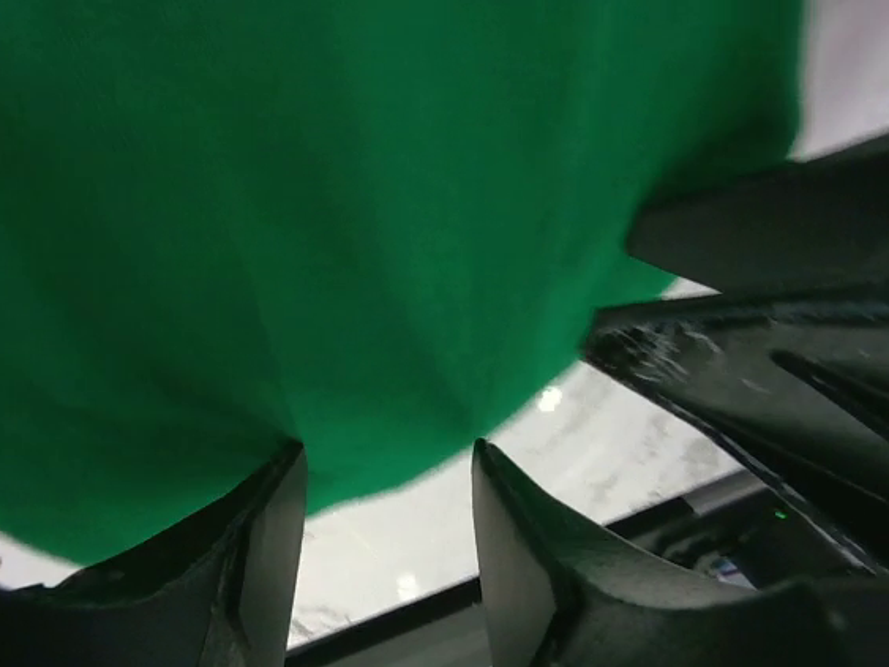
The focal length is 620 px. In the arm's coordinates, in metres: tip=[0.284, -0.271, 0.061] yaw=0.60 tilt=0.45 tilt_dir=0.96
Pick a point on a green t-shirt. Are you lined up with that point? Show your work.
Green t-shirt: pixel (191, 233)
Where the gripper would land: (358, 413)
Offset right in the picture ≈ -0.030 m
Offset up in the picture ≈ 0.056 m
Picture right, in the arm's axes = (cos(yaw), sin(yaw)) = (cos(0.60), sin(0.60)) = (0.825, 0.565)
Picture up, in the arm's axes = (-sin(yaw), cos(yaw)) = (-0.565, 0.825)
Move = offset right × picture right + offset up × picture up = -0.030 × (0.825, 0.565) + 0.056 × (-0.565, 0.825) = (-0.056, 0.029) m
New position = tip + move = (0.284, -0.271) + (-0.056, 0.029) = (0.228, -0.242) m
Distance to move = √((-0.056)² + 0.029²) = 0.063 m
Lined up (within 0.02 m)? 0.063 ≥ 0.02, so no
